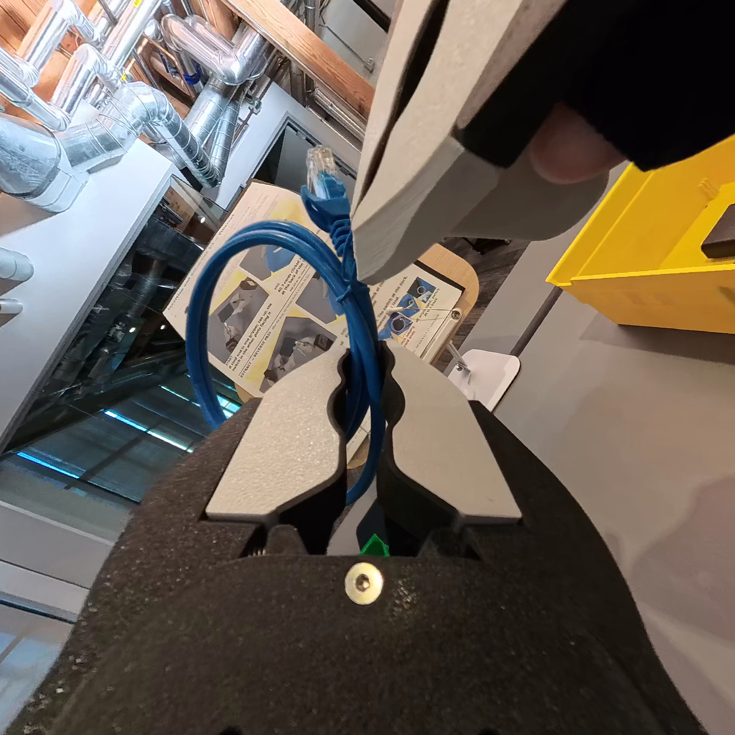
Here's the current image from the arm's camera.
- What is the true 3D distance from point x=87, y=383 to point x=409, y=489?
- 4851 millimetres
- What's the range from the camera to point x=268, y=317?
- 448 millimetres
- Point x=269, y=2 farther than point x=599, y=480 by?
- 1978 millimetres
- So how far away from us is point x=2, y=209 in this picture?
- 2138 millimetres
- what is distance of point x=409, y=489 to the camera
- 68 millimetres
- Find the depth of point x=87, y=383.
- 3622 millimetres
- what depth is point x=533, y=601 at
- 48 millimetres
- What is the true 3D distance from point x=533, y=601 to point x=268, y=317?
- 448 millimetres
